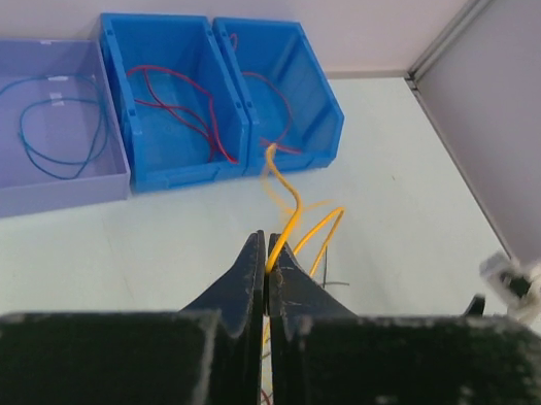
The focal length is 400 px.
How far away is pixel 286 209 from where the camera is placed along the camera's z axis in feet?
2.060

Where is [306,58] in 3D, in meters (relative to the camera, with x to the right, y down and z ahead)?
(0.059, -0.237, 0.656)

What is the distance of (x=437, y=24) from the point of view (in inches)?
32.49

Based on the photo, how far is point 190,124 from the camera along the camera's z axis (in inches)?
24.98

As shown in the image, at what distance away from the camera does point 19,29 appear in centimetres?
51.9

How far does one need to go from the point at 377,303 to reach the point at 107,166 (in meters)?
0.440

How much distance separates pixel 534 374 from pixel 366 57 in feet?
2.927

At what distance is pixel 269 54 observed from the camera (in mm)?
704

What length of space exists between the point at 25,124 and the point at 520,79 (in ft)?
2.768

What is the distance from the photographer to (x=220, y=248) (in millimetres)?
562

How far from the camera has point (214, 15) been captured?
0.610 meters

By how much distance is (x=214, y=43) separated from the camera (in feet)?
1.922

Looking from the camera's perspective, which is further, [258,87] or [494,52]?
[494,52]

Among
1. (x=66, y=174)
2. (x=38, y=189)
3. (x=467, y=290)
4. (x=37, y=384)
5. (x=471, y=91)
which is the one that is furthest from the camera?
(x=471, y=91)

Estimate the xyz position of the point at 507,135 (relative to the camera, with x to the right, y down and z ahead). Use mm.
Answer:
(470, -133, 788)

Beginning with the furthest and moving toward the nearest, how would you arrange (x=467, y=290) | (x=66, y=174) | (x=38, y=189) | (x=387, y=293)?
(x=467, y=290) > (x=387, y=293) > (x=66, y=174) > (x=38, y=189)

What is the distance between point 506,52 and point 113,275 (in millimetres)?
798

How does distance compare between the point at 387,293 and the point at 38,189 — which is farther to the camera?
the point at 387,293

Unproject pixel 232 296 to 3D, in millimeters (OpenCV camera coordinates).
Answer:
(-8, 21, 89)

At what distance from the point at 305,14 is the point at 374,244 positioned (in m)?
0.403

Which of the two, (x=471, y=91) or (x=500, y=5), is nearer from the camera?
(x=500, y=5)

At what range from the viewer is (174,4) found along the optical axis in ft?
1.859
